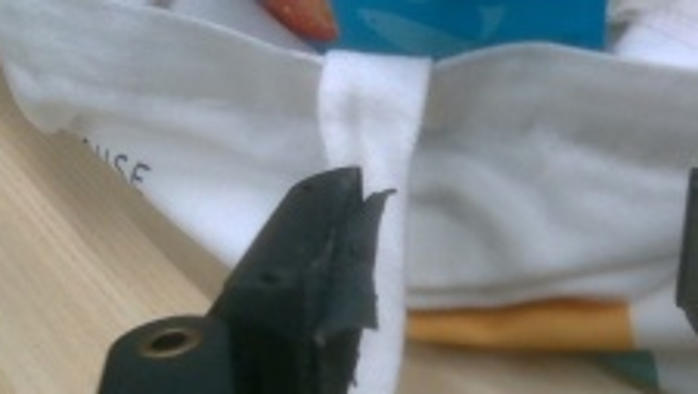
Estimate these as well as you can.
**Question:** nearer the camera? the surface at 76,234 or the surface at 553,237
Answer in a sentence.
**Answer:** The closer one is the surface at 553,237.

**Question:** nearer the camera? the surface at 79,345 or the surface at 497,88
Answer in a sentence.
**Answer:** The closer one is the surface at 497,88.

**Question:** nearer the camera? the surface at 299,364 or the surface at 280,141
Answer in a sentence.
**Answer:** The closer one is the surface at 299,364.

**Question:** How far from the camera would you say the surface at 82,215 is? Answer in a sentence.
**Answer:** The depth is 23.2 cm.

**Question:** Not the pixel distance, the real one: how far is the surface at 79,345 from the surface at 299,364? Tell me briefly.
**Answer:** Roughly 15.3 cm in a straight line.

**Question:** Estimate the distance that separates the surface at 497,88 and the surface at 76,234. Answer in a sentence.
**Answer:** I get 14.4 cm.

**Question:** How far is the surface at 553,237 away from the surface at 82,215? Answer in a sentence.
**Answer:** I get 15.2 cm.

